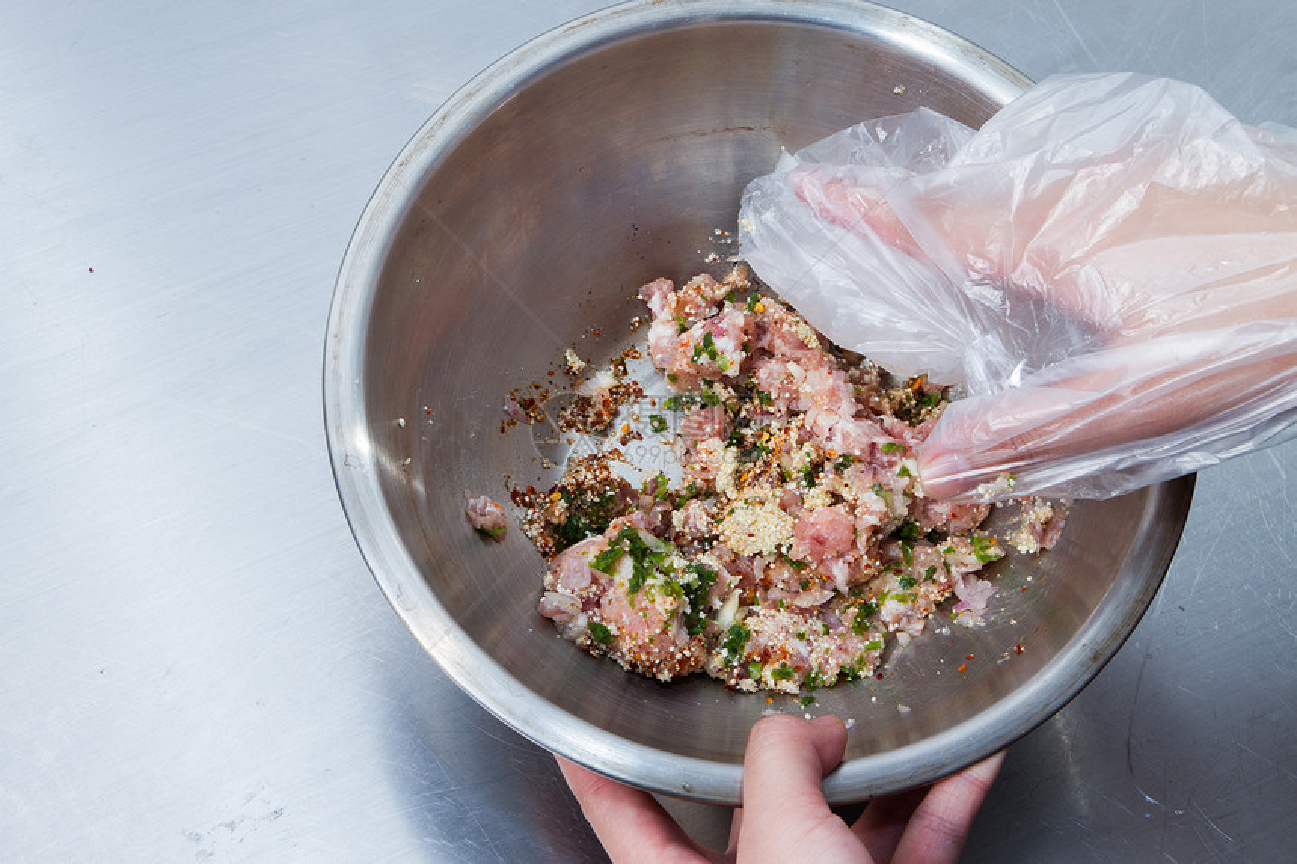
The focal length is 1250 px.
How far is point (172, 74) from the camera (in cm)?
40.4
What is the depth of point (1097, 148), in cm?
29.7
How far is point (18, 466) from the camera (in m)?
0.38
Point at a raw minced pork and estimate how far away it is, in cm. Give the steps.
Position in the image: (765, 511)
Opposite edges: (525, 530), (1059, 511)
Size in pixels = √((1059 − 525)² + (530 − 511)²) = 534 px
Physical size ≈ 14.5 cm
Distance from the camera = focal length × physical size / size in pixels = 1250 × 14.5 / 534 = 33.9 cm
